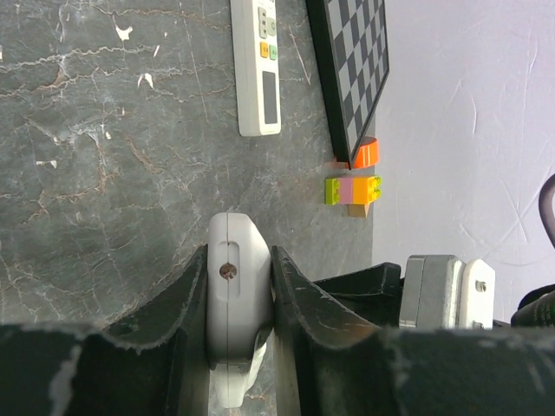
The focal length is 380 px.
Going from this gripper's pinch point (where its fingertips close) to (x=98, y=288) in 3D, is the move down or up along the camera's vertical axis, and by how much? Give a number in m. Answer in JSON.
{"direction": "down", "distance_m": 0.019}

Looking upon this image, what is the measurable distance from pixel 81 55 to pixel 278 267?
0.418ft

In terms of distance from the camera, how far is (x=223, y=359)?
0.357 ft

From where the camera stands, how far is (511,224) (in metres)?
0.68

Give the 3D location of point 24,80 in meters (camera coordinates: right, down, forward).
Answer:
(-0.097, -0.049, 0.136)

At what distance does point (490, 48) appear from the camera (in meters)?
0.66

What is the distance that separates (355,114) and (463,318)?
36.5cm

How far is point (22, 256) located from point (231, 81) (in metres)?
0.18

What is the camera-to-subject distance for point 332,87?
42.5 cm

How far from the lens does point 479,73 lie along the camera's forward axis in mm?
671

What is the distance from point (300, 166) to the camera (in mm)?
388

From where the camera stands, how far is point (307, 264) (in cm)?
42.3

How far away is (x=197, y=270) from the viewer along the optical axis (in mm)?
113

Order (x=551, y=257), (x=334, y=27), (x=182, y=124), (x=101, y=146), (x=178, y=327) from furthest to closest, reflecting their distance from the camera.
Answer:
1. (x=551, y=257)
2. (x=334, y=27)
3. (x=182, y=124)
4. (x=101, y=146)
5. (x=178, y=327)

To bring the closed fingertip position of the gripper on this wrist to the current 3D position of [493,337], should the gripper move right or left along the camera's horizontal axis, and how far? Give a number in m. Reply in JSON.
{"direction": "right", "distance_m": 0.034}

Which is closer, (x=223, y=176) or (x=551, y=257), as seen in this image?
(x=223, y=176)

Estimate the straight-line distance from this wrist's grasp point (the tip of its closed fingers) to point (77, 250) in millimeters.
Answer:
76

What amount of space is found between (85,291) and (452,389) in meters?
0.17

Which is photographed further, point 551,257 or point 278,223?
point 551,257

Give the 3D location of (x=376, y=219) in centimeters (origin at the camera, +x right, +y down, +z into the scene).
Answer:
(19.6, 2.4, 76.5)

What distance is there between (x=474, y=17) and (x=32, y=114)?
739 mm

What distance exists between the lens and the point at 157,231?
0.20 metres

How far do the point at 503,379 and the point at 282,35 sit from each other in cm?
34.8

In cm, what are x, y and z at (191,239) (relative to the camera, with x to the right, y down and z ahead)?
(-5.5, 2.0, 23.2)

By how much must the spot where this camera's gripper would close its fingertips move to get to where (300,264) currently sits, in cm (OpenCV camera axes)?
(3.8, 4.2, 25.6)

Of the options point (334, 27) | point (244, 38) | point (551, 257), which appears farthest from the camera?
point (551, 257)

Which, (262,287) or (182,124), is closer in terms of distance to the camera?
(262,287)
